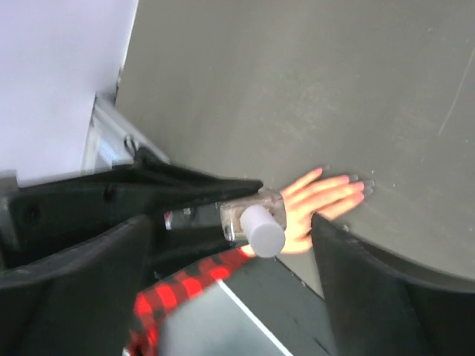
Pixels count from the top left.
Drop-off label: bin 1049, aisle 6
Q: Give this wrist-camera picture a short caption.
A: Black gripper and a human hand above a grey floor
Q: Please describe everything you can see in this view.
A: Black gripper fingers reach in from the left and bottom, with a small object that has a pale lilac end between them. Just behind it is a person's open hand with dark-painted nails, and a red and black patterned sleeve shows lower down. A plain grey floor fills much of the background, with something pale and whitish at the upper left.
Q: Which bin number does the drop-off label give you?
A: The label gives bin 1049.
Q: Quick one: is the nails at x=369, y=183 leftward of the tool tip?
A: no
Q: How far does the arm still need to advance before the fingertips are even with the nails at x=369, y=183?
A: Roughly 14.6 centimetres.
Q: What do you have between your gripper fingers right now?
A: A small object with a pale lilac, rounded end
